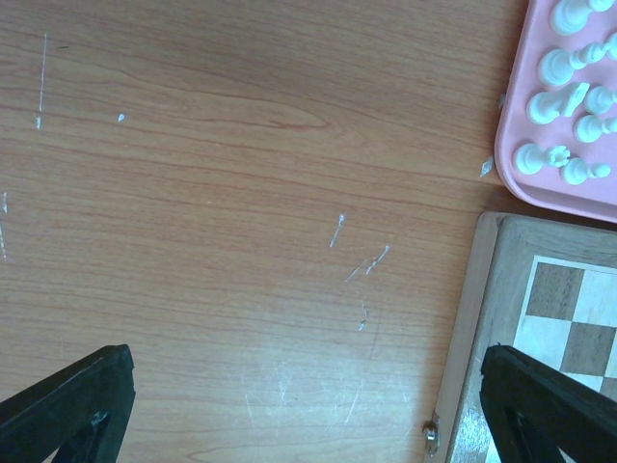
[INFO] viewer distance to the spot at pixel (449, 170): 0.22 metres
[INFO] the spot at pixel (514, 300) distance from viewpoint: 0.21 metres
[INFO] measured depth of the spot at pixel (222, 84): 0.20 metres
[INFO] the spot at pixel (187, 433) depth from viewpoint: 0.22 metres
